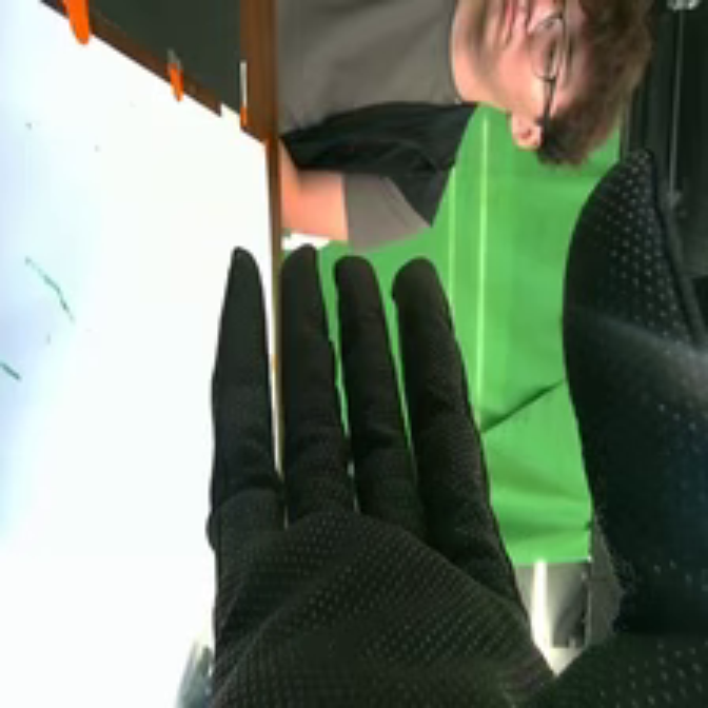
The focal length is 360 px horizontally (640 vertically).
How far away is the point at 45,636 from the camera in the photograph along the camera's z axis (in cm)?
15.7

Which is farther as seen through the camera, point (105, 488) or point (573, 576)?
point (573, 576)

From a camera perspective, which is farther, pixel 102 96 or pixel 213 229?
pixel 213 229

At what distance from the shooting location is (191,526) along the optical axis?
0.271 metres

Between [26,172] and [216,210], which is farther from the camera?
[216,210]

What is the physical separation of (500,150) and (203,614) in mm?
1361

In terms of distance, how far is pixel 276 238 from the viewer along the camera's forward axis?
479 mm

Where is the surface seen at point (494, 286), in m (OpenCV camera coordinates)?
(0.545, -0.147, 1.418)

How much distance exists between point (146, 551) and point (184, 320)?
9.4 centimetres

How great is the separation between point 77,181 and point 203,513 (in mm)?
167

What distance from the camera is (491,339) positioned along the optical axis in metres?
1.447

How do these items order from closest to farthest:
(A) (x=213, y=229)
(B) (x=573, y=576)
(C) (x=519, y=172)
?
(A) (x=213, y=229) < (C) (x=519, y=172) < (B) (x=573, y=576)

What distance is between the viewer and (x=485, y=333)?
4.749ft

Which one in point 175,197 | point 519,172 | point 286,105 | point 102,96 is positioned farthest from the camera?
point 519,172

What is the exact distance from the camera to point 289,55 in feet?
2.553

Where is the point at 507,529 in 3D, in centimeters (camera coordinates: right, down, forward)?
(63.6, 42.5, 151.1)

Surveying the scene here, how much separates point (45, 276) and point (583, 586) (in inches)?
135.29

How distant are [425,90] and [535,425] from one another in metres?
1.032

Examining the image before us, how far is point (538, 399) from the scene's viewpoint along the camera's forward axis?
145.4 centimetres

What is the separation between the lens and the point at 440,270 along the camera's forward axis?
56.38 inches

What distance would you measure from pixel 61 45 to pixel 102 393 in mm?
96

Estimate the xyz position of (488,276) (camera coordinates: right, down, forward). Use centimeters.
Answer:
(51.9, -16.7, 141.5)

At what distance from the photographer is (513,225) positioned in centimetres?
137.5
